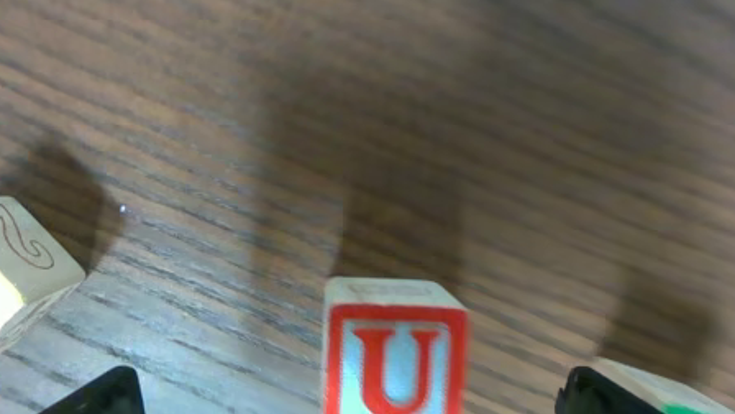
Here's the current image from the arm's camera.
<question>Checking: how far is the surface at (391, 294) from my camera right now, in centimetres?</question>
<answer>Around 12.1 centimetres.</answer>
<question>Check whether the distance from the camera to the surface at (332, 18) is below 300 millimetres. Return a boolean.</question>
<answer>true</answer>
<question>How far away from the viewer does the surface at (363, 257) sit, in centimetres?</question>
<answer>It's roughly 14.2 centimetres from the lens.</answer>
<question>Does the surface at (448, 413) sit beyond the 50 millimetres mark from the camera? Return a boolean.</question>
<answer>true</answer>
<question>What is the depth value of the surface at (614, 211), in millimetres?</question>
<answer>The depth is 148 millimetres.</answer>
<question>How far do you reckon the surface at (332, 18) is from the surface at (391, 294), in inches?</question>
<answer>About 2.8 inches.</answer>
